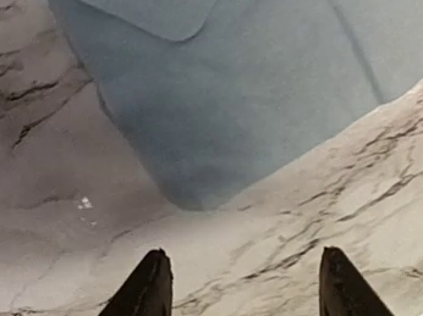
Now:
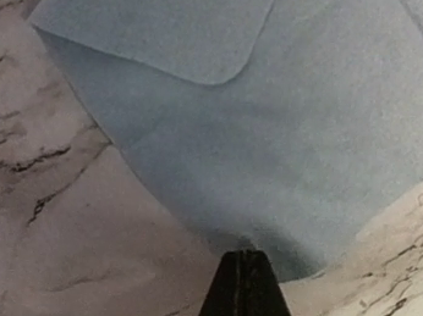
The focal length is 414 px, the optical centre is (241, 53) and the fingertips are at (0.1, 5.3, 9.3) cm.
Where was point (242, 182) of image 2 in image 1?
[188, 119]
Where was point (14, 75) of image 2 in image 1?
[18, 20]
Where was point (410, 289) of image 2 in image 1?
[321, 231]
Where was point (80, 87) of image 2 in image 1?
[72, 34]
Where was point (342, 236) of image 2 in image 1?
[264, 174]
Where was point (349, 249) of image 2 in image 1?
[270, 186]
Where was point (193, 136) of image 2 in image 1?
[155, 80]
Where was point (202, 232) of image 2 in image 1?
[153, 160]
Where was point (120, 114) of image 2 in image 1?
[101, 57]
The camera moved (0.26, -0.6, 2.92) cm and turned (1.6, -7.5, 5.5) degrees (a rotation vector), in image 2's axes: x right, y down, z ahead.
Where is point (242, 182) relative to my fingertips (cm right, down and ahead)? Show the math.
Match in image 1: (188, 119)
Lens distortion: small
Without the rotation = (188, 119) rotated by (-1.6, 7.5, -5.5) degrees = (249, 133)
Parallax in y = 133 - 182 = -49 px
Pixels from centre = 133 - 53 = 80 px
Depth = (focal length * move down - pixels from centre * move ahead) / parallax = (414 * (-0.6) - 80 * 2.92) / (-49) = (-248.4 - 233.6) / (-49) = -482 / (-49) = 9.8 cm
Right of the camera = (x - centre x) * depth / focal length = (242 - 241) * 9.8 / 414 = 0.0 cm
Down from the camera = (y - centre y) * depth / focal length = (182 - 53) * 9.8 / 414 = 3.1 cm
From the fingertips = (right, down, depth) - fingertips = (0.0, 3.1, 9.8) - (0.1, 5.3, 9.3) = (-0.1, -2.2, 0.5) cm
Between the fingers? maybe
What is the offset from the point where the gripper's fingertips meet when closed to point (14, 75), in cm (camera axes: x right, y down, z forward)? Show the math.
Match in image 1: (18, 20)
Lens distortion: noticeable, but triangulation still works here
Without the rotation = (18, 20) rotated by (-1.6, 7.5, -5.5) degrees = (82, 51)
Parallax in x = 82 - 14 = 68 px
Pixels from centre = 82 - 241 = -159 px
Depth = (focal length * move right - pixels from centre * move ahead) / parallax = (414 * 0.26 - (-159) * 2.92) / 68 = (107.64 - (-464.28)) / 68 = 571.92 / 68 = 8.4 cm
Right of the camera ~ -5.2 cm
Down from the camera ~ 0.5 cm
From the fingertips = (right, down, depth) - fingertips = (-5.2, 0.5, 8.4) - (0.1, 5.3, 9.3) = (-5.3, -4.8, -0.9) cm
Between the fingers? no
